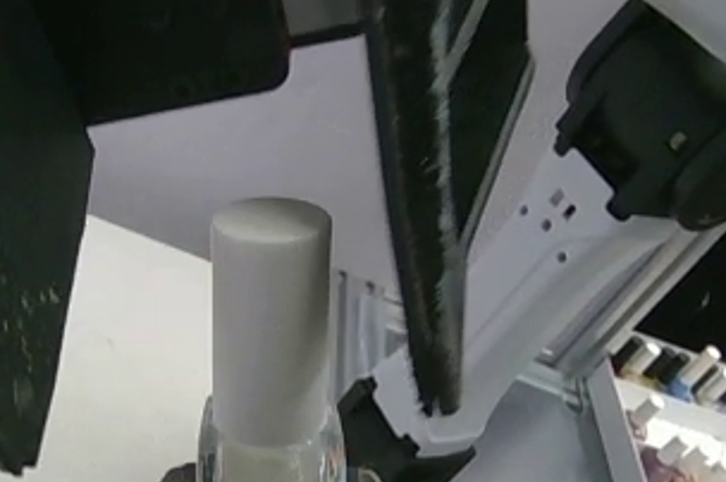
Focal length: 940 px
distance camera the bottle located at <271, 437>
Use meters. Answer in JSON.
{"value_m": 0.127}

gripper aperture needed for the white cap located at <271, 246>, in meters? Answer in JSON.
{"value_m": 0.015}

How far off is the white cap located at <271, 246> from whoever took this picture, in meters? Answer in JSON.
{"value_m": 0.118}

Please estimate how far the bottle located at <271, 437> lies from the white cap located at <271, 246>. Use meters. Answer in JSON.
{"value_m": 0.026}

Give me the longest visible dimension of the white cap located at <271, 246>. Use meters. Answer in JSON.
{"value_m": 0.033}

